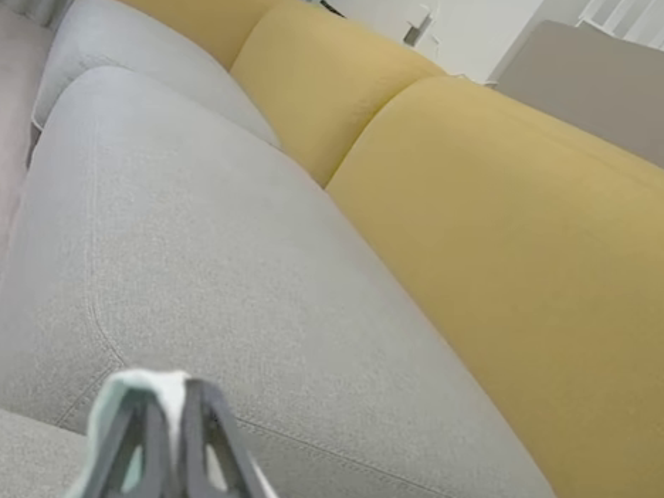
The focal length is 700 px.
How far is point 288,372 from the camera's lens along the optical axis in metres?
0.567

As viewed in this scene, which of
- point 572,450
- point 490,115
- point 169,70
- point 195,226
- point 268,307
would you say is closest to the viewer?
point 268,307

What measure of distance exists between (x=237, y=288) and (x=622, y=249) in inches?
19.84

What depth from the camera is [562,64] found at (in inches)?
66.55

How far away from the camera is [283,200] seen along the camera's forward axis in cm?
104.4

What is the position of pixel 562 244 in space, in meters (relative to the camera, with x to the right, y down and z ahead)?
(0.287, -0.001, 0.984)

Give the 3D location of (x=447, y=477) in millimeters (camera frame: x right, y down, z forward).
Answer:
(98, 195, 608)

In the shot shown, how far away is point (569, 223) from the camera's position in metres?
1.001

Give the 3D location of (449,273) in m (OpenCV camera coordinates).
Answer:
(0.172, 0.040, 1.134)

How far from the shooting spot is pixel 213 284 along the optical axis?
0.613 metres

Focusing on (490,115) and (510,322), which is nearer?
(510,322)

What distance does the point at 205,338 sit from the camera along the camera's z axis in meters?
0.532

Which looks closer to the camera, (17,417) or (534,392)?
(17,417)

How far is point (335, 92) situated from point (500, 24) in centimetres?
46.8

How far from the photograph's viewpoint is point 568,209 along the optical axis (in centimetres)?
101.4

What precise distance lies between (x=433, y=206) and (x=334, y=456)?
0.771 meters

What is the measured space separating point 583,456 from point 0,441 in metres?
0.678

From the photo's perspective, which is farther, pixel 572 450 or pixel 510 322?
pixel 510 322

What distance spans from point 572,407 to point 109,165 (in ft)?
1.963

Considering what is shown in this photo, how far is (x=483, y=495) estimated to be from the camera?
0.624 m

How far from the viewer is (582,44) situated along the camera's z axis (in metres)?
1.670

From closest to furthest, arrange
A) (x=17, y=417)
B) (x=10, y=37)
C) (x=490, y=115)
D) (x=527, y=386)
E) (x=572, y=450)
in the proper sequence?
(x=17, y=417) → (x=572, y=450) → (x=527, y=386) → (x=490, y=115) → (x=10, y=37)

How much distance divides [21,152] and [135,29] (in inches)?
20.38
